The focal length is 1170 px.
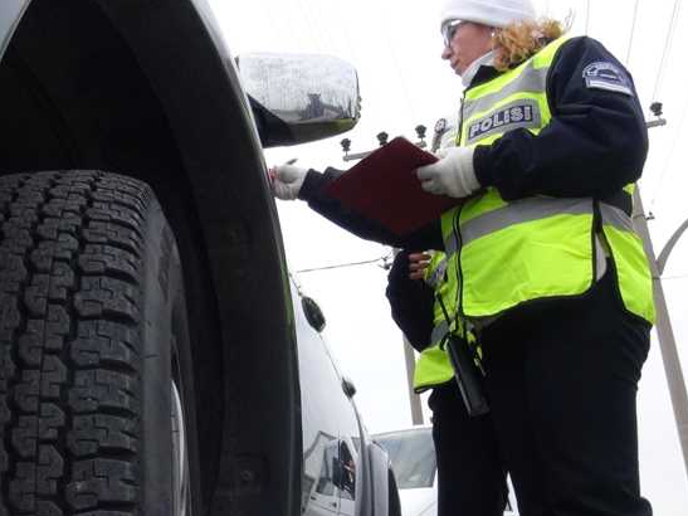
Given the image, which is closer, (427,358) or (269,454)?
(269,454)

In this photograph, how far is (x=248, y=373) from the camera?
1921 mm

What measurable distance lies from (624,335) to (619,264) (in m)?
0.15

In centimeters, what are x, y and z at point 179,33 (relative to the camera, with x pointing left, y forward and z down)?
(23, 164, -31)

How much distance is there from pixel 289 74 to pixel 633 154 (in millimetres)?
792

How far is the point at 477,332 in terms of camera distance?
8.41ft

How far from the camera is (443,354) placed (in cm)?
280

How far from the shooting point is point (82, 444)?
3.78ft

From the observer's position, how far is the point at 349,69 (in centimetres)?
209

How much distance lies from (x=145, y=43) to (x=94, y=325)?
22.1 inches

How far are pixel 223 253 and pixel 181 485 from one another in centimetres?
50

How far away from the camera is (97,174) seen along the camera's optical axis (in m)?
1.50

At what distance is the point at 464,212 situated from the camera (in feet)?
8.81

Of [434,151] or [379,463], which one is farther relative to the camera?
[379,463]

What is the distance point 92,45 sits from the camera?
1.70 metres

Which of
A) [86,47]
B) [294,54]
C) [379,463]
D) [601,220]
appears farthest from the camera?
[379,463]

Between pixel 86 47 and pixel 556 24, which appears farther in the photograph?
pixel 556 24

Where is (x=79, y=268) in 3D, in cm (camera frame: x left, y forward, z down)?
(29, 128, 1)

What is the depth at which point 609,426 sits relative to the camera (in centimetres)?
234

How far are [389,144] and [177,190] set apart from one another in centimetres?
78

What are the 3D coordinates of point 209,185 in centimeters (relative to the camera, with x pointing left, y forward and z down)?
(21, 184, -11)

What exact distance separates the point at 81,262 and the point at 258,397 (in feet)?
2.25

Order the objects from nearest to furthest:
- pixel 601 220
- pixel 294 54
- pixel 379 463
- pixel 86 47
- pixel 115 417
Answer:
1. pixel 115 417
2. pixel 86 47
3. pixel 294 54
4. pixel 601 220
5. pixel 379 463
